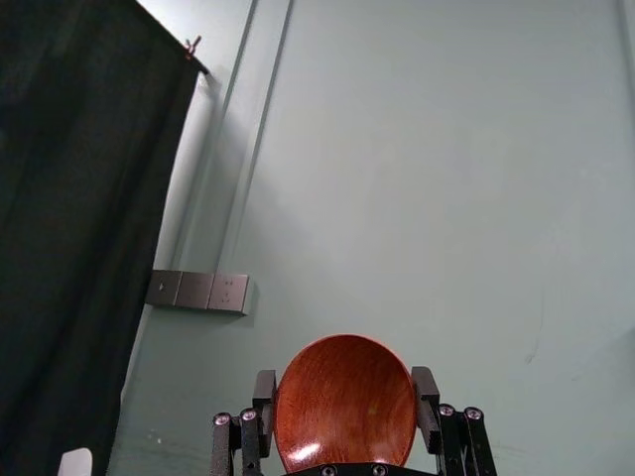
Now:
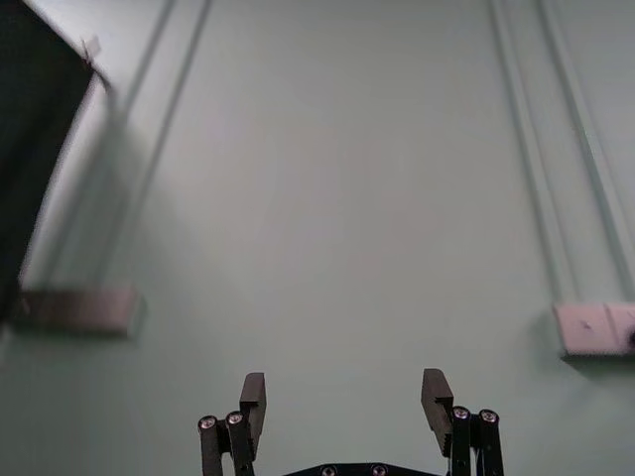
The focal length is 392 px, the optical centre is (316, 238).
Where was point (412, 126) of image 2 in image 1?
[513, 112]
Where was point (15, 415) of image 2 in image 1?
[159, 374]
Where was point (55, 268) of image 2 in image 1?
[178, 252]
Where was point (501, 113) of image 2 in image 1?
[618, 95]
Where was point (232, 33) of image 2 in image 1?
[323, 14]
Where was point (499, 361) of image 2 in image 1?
[598, 362]
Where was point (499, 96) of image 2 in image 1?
[617, 74]
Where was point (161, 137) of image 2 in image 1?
[260, 127]
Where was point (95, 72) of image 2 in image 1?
[197, 64]
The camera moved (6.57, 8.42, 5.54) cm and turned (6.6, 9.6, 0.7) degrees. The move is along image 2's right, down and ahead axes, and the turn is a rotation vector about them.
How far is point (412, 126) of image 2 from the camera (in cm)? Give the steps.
In image 1: (513, 112)
Lens distortion: small
With the camera's turn undone = (513, 112) rotated by (-6.6, -9.6, -0.7) degrees = (431, 165)
Disparity in y = 165 − 126 = 39 px
Pixels from centre = 165 − 238 = -73 px
Depth = (focal length × move down − pixels from centre × move ahead) ÷ disparity = (392 × 8.42 − (-73) × 5.54) ÷ 39 = (3300.64 − (-404.42)) ÷ 39 = 3705.06 ÷ 39 = 95.0 cm
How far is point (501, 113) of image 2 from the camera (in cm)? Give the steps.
In image 1: (618, 95)
Lens distortion: small
With the camera's turn undone = (618, 95) rotated by (-6.6, -9.6, -0.7) degrees = (516, 153)
Disparity in y = 153 − 113 = 40 px
Pixels from centre = 153 − 238 = -85 px
Depth = (focal length × move down − pixels from centre × move ahead) ÷ disparity = (392 × 8.42 − (-85) × 5.54) ÷ 40 = (3300.64 − (-470.9)) ÷ 40 = 3771.54 ÷ 40 = 94.3 cm
